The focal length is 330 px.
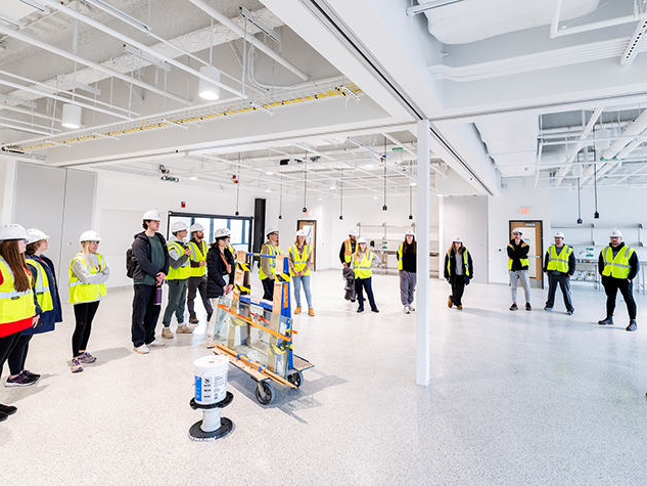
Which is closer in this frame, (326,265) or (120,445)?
(120,445)

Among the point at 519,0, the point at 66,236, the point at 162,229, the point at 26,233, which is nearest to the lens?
the point at 519,0

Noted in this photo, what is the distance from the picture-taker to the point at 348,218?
1360 cm

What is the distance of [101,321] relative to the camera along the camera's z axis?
533 centimetres

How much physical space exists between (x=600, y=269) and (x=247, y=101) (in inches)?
234

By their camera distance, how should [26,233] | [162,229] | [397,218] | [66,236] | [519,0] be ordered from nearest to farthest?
1. [519,0]
2. [26,233]
3. [66,236]
4. [162,229]
5. [397,218]

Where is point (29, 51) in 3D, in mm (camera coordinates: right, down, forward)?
(-3372, -2206, 4095)

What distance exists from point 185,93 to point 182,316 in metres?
3.04

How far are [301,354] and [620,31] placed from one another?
4131 mm

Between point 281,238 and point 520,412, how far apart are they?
11.6 m

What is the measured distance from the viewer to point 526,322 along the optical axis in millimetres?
5205

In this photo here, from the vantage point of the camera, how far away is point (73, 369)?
3.39 meters

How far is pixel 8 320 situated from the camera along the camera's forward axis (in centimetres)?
251

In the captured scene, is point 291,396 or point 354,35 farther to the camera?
point 291,396

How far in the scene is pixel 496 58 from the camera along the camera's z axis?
276 centimetres

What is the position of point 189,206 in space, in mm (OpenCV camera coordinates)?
(-3938, -1096, 10239)

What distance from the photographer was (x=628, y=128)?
4.25 metres

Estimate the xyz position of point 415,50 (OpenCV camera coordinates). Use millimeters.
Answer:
(686, -1413, 2409)

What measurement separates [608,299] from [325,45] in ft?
19.4

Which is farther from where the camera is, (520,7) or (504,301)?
(504,301)

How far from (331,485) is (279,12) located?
2.64m

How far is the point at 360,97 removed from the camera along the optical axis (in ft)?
11.8

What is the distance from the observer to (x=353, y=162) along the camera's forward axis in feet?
23.5
